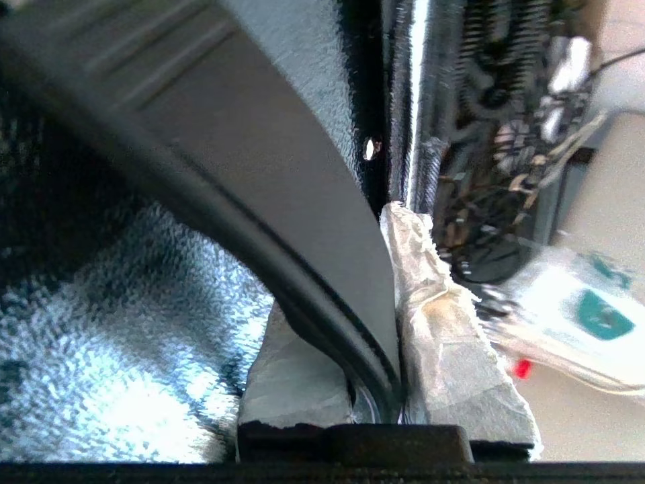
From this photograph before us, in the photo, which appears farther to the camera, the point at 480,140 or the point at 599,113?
the point at 599,113

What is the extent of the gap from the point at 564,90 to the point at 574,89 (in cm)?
4.4

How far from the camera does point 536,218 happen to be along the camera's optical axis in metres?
0.882

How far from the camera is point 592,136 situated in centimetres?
88.2

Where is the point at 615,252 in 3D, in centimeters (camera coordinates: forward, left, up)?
(78.3, -54.6, -1.9)

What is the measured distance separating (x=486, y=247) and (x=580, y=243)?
0.173 meters

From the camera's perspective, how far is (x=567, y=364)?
638mm

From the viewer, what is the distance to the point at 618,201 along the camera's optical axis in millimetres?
811

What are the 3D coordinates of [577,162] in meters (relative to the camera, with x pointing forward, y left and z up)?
(0.898, -0.544, 0.170)

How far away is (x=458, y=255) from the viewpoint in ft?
2.652

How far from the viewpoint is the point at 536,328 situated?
61.5cm

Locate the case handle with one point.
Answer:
(268, 175)

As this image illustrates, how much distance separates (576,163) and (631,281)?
0.284 metres

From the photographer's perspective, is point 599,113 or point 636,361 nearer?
point 636,361

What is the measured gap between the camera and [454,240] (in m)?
0.756

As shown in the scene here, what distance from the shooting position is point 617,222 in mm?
799

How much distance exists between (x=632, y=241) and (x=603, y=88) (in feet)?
0.999
